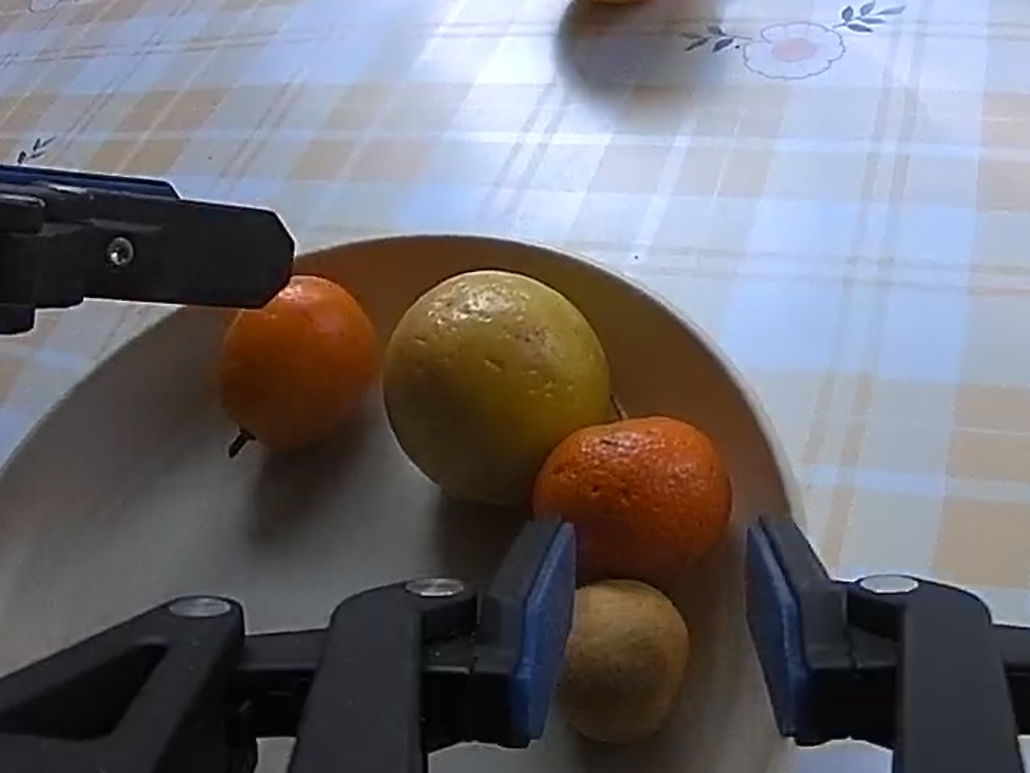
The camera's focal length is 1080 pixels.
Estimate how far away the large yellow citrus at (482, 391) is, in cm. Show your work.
True span ~ 4.3 cm
Endpoints: (414, 464), (569, 301)
Span in pixels = sqrt((569 - 414)**2 + (464 - 301)**2) = 225 px
Distance from the camera = focal length * true span / span in pixels = 1080 * 4.3 / 225 = 20.6 cm
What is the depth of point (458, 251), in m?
0.239
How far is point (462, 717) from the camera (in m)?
0.088
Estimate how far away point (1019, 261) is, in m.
0.238
